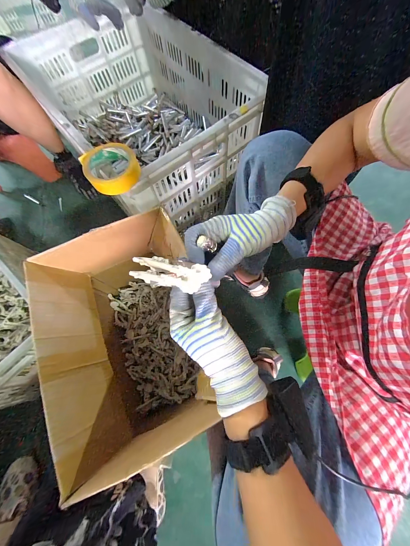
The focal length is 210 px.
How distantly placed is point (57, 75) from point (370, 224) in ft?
3.291

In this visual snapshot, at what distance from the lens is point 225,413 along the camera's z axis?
0.664 feet

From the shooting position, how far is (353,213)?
1.217ft

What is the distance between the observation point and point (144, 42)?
716 millimetres

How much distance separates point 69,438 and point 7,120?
0.805 metres

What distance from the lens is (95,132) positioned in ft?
2.432

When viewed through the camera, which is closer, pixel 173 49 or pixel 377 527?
pixel 377 527

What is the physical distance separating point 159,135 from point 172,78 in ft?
0.707

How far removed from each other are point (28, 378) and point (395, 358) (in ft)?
2.565

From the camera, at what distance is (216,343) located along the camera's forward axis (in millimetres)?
217

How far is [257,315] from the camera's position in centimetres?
70.6

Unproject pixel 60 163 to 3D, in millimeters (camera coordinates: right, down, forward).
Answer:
(-560, -433, 842)

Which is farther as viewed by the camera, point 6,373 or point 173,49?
point 173,49

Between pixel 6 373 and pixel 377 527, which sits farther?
pixel 6 373

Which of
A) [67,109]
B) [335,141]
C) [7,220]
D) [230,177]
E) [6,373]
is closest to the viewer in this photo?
[335,141]

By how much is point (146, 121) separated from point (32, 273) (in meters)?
0.733

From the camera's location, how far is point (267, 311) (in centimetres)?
70.3

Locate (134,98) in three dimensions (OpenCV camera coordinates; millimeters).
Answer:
(-287, -728, 872)

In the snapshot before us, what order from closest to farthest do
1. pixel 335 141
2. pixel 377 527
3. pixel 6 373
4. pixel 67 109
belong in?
pixel 377 527 → pixel 335 141 → pixel 6 373 → pixel 67 109

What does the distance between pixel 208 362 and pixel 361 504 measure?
0.232 meters

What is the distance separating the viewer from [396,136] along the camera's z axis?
9.28 inches

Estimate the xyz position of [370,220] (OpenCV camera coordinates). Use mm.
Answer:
(323, -101, 383)

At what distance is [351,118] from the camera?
0.292m
